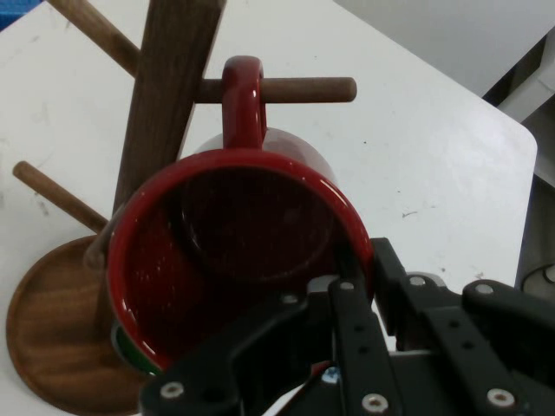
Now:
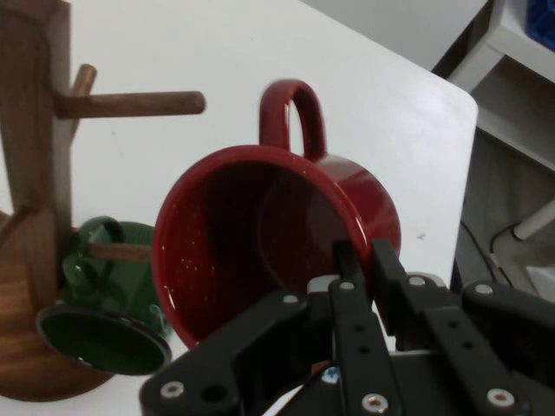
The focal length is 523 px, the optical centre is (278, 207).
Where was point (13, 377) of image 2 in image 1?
[69, 388]
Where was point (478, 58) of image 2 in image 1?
[528, 94]
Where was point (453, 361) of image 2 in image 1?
on the gripper
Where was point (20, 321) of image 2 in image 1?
[80, 330]
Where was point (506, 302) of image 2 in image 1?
on the gripper
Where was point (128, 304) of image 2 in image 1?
hidden
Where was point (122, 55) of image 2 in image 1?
hidden
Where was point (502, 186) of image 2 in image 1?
[536, 226]
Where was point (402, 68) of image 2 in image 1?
[464, 99]
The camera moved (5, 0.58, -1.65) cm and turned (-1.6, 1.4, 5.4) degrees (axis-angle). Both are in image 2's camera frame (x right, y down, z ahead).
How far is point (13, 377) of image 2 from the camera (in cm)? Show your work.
Match in image 1: (69, 388)
Lens distortion: small
With the camera's turn undone = (69, 388) rotated by (1.6, -1.4, -5.4) degrees = (74, 393)
Shift in x = 74 - 13 = 61 px
Pixels from centre = 74 - 278 = -204 px
Depth = (focal length × move right - pixels from centre × move ahead) / shift = (523 × 5 - (-204) × (-1.65)) / 61 = (2615 - 336.6) / 61 = 2278.4 / 61 = 37.4 cm
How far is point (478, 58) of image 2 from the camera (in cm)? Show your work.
Match in image 1: (528, 94)
Lens distortion: small
With the camera's turn undone = (528, 94) rotated by (1.6, -1.4, -5.4) degrees = (502, 58)
Shift in x = 502 - 478 = 24 px
Pixels from centre = 502 - 278 = 224 px
Depth = (focal length × move right - pixels from centre × move ahead) / shift = (523 × 5 - 224 × (-1.65)) / 24 = (2615 - (-369.6)) / 24 = 2984.6 / 24 = 124.4 cm
